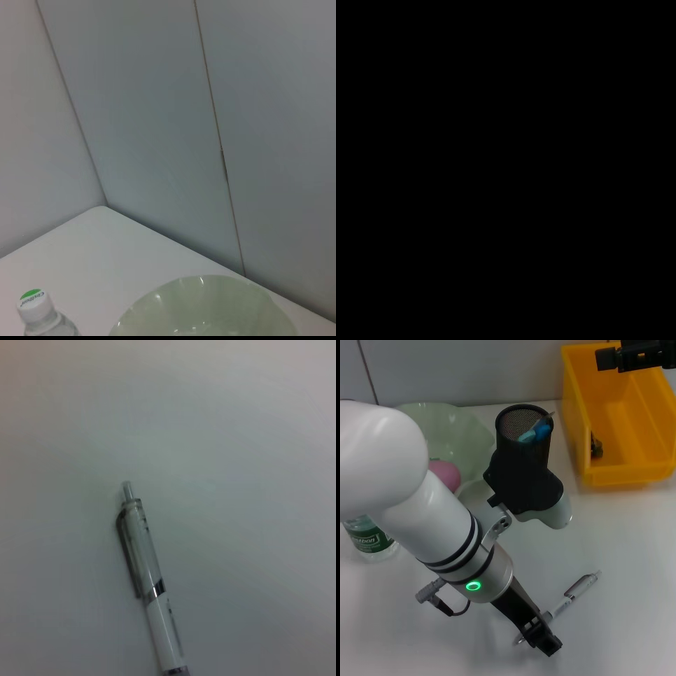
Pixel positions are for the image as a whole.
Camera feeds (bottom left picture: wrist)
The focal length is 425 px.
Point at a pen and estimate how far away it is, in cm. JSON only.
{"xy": [150, 600], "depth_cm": 20.3}
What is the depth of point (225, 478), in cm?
25.0
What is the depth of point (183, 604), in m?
0.212
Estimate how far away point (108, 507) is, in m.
0.226
